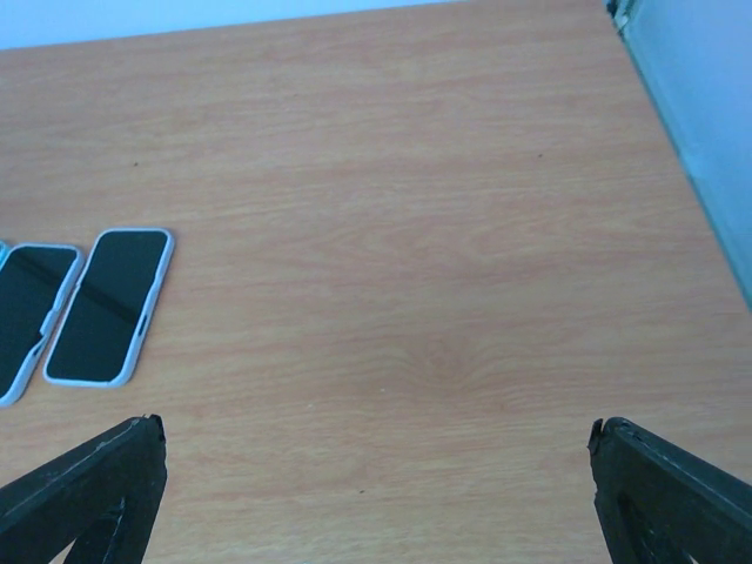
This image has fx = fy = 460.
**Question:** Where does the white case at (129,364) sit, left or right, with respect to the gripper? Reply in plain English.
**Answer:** To line up with the white case at (129,364), the gripper must shift left.

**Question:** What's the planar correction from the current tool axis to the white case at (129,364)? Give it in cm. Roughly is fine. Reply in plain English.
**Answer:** To line the gripper up with the white case at (129,364) in its own frame, it should move 20 centimeters to the left and 16 centimeters down.

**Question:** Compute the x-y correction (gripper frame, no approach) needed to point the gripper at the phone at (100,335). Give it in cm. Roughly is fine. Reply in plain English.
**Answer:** Aligning the claw with the phone at (100,335) in gripper coordinates takes 23 centimeters to the left and 14 centimeters down.

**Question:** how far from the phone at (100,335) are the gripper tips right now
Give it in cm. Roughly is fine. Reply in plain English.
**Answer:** Straight-line range from the fingertips to the phone at (100,335): 38 centimeters.

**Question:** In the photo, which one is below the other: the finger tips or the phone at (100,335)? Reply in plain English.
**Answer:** In the photo, the finger tips are below the phone at (100,335).

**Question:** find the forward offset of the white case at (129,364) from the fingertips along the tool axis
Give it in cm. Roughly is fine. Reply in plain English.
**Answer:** The approach depth from the fingertips to the white case at (129,364) is about 24 centimeters.

